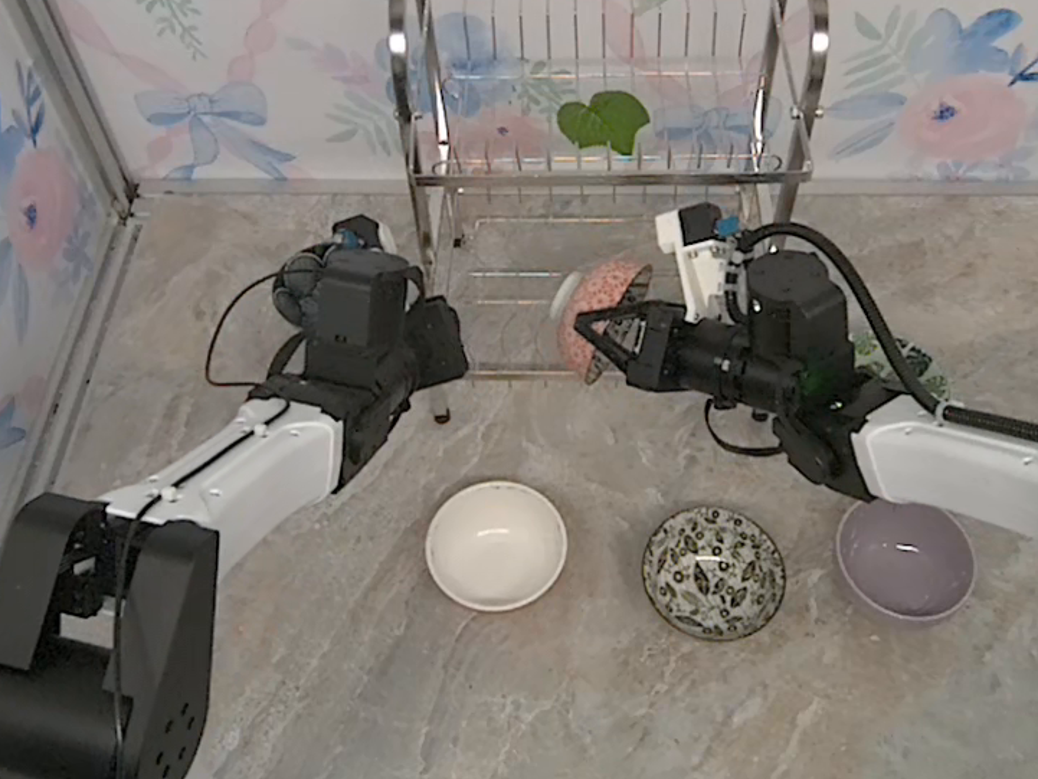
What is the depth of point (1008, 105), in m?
1.190
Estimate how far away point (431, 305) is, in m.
0.847
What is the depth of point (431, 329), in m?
0.853
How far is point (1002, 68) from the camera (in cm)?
115.0
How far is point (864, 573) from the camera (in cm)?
91.9
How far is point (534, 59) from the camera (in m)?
1.157
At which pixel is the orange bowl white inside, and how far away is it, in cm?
(497, 545), 93.1 cm
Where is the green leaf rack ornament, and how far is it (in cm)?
(611, 115), 90.3 cm
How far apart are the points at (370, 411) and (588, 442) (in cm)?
34.9
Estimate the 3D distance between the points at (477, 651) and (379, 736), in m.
0.101
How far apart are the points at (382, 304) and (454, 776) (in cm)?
37.8
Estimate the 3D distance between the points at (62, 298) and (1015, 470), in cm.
98.7
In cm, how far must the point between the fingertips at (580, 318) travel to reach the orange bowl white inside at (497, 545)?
21.4
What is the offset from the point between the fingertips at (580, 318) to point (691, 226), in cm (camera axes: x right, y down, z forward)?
8.5, -7.2, -6.0
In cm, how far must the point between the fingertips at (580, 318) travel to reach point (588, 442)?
18.0
